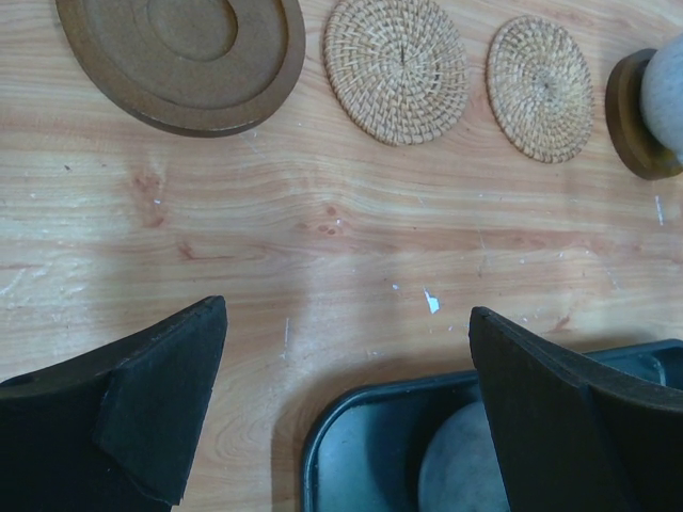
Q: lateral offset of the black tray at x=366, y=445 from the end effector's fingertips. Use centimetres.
1.1 centimeters to the right
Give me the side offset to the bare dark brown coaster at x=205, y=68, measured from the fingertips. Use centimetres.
7.0 centimeters to the left
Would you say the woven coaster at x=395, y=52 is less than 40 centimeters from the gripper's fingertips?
yes
